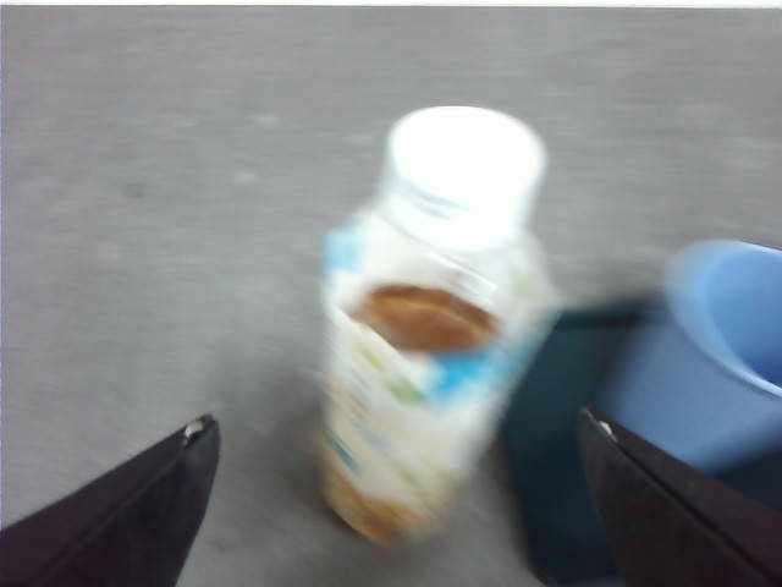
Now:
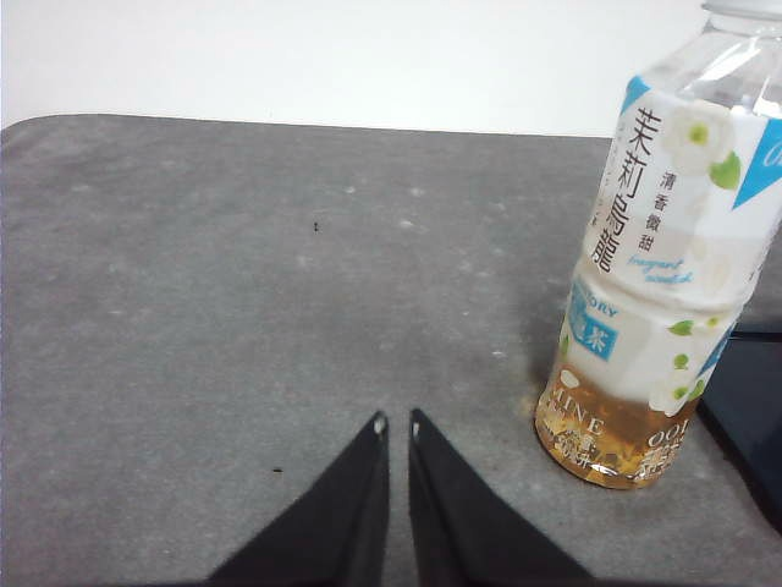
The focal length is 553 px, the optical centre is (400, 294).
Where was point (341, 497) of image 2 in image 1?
on the gripper
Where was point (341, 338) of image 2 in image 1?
[147, 365]
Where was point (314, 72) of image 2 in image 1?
out of view
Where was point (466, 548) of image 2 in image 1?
on the gripper
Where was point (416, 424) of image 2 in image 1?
on the gripper
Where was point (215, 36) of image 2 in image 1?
out of view
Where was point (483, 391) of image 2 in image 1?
[289, 426]
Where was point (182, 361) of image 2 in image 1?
out of view
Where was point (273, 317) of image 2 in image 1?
[71, 341]
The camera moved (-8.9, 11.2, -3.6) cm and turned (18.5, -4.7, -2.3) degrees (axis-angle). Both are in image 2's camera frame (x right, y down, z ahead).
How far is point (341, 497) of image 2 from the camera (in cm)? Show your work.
In image 1: it moves with the camera, so can't triangulate
Estimated depth ≈ 8.5 cm
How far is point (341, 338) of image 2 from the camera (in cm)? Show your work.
In image 1: (147, 365)
Lens distortion: small
With the camera's turn undone = (147, 365) rotated by (-18.5, 4.7, 2.3) degrees = (173, 545)
Parallax in y = 545 - 338 = 207 px
Pixels from centre = 545 - 294 = 251 px
Depth = (focal length * move down - pixels from centre * move ahead) / parallax = (553 * 11.2 - 251 * (-3.6)) / 207 = (6193.6 - (-903.6)) / 207 = 7097.2 / 207 = 34.3 cm
